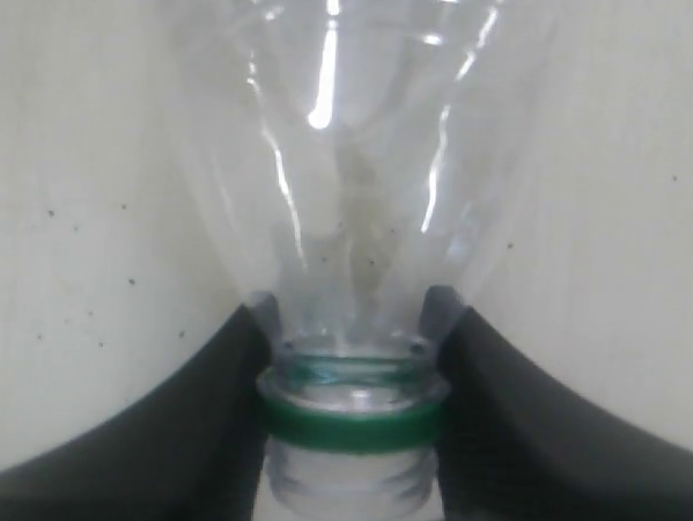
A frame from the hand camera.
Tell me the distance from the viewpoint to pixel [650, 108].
Approximately 12.8 centimeters.
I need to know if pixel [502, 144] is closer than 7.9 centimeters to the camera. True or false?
False.
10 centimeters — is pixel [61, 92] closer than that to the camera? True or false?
False.
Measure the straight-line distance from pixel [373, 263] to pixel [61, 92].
Approximately 8.5 centimeters.
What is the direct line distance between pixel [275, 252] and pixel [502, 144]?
Approximately 5.8 centimeters.
